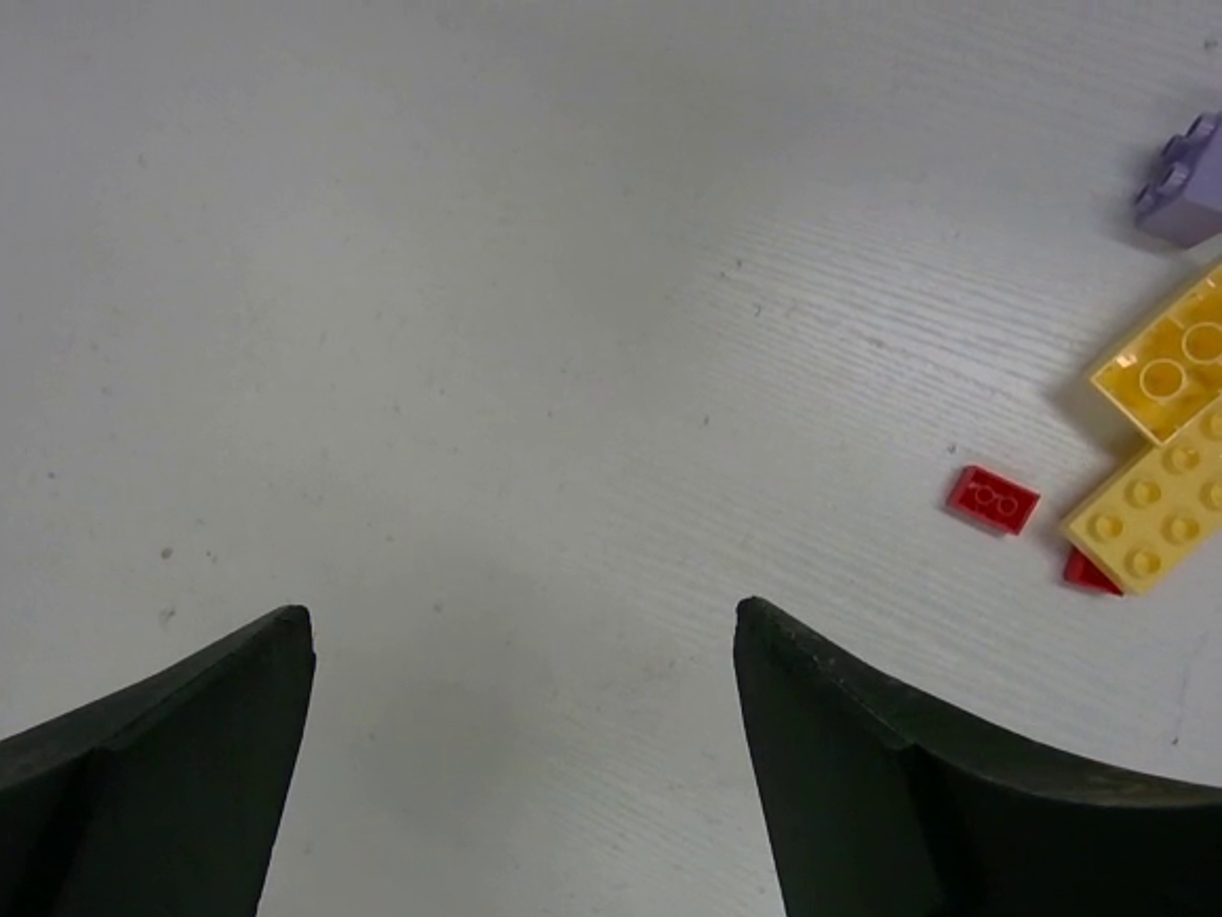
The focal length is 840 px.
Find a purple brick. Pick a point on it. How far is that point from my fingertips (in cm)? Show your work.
Where the fingertips would meet: at (522, 620), depth ≈ 14.9 cm
Purple brick: at (1176, 205), depth ≈ 25.6 cm
Ahead = object depth − fingertip depth = 25.6 − 14.9 = 10.7 cm
Right of the fingertips ≈ 19.9 cm
Down from the fingertips ≈ -11.4 cm
Total distance = √(ahead² + right² + down²) = √(10.7² + 19.9² + (-11.4)²) = 25.3 cm
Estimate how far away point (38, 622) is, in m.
0.385
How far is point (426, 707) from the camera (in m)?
0.343
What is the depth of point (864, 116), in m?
0.296
